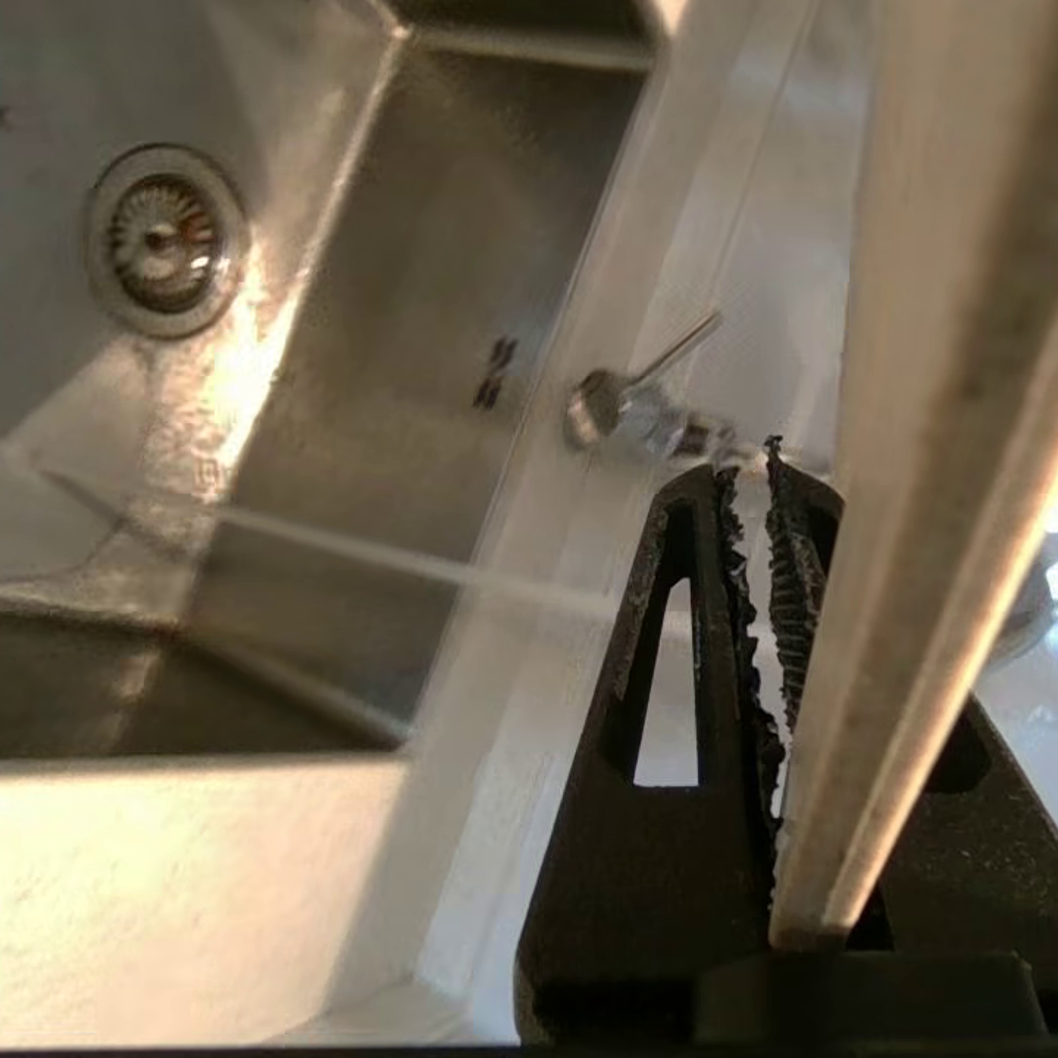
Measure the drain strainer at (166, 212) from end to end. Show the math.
Actual span ≈ 11.0 cm
Edges: (166, 146), (166, 337)
Span in pixels = 337 - 146 = 191 px
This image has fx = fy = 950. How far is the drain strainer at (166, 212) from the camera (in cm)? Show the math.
Distance = focal length * actual span / span in pixels = 950 * 11.0 / 191 = 54.7 cm
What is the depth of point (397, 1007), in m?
0.614
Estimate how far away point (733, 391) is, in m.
0.711
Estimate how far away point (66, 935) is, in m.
0.390
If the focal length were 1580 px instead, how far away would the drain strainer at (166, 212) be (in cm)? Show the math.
Distance = focal length * actual span / span in pixels = 1580 * 11.0 / 191 = 91.0 cm
